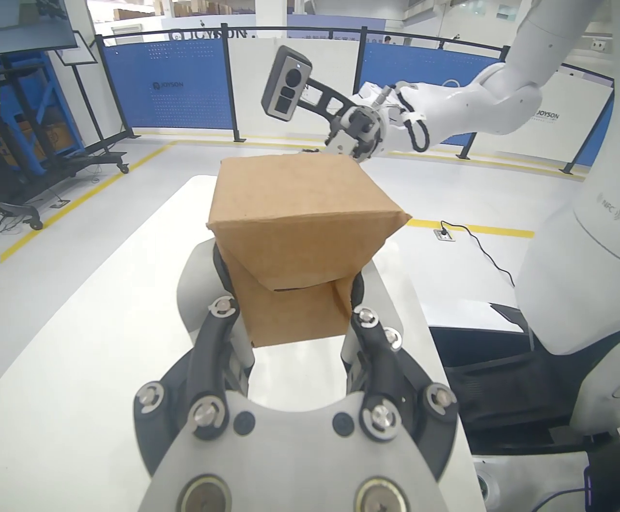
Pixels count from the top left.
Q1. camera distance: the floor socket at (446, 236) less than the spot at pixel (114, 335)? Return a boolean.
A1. false

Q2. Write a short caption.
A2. A robot gripper holds a cardboard box above a white table, with a white robot arm nearby.

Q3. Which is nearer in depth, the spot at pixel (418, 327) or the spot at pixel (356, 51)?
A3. Closer: the spot at pixel (418, 327)

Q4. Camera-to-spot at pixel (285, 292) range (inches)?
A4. The depth is 4.5 inches.

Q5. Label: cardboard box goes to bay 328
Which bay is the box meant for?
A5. The box is meant for bay 328.

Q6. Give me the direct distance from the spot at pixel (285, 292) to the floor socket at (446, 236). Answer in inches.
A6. Around 72.5 inches, point to point.

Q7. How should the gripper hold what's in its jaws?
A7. Gently, without crushing the cardboard.

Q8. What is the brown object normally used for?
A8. It is normally used for packing, storing or shipping things.

